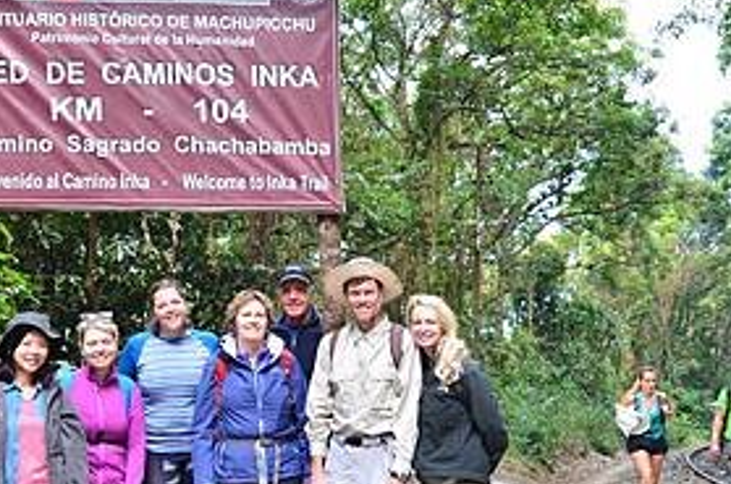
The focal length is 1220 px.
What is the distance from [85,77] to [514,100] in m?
20.7

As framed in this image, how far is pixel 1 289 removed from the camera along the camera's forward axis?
873cm

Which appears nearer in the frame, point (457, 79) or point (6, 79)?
point (6, 79)

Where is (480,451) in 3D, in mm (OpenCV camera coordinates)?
(533, 970, 5613)

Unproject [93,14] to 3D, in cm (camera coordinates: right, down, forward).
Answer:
(-145, -121, 658)

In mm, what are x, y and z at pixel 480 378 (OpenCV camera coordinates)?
(538, 637, 5691)

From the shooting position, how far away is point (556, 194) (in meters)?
30.0

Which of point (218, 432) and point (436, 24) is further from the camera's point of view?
point (436, 24)

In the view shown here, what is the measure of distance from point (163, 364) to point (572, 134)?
23310 millimetres

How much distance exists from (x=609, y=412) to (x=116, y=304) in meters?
23.3

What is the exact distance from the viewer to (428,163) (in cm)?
2409

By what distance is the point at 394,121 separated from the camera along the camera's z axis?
26.5 m

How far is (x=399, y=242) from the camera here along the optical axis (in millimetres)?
22378

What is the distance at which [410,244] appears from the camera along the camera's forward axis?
22879 mm

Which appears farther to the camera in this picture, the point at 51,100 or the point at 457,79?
the point at 457,79

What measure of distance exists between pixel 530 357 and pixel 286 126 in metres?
27.4

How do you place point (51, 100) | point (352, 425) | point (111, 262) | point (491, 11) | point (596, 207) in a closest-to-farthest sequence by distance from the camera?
point (352, 425)
point (51, 100)
point (111, 262)
point (491, 11)
point (596, 207)

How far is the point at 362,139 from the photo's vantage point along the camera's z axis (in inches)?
1000

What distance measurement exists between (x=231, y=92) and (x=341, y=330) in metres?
1.65

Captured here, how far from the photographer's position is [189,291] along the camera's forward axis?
50.8 ft

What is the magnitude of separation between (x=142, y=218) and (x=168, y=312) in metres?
9.29

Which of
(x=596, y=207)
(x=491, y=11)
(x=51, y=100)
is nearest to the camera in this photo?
(x=51, y=100)

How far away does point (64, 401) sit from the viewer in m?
5.37
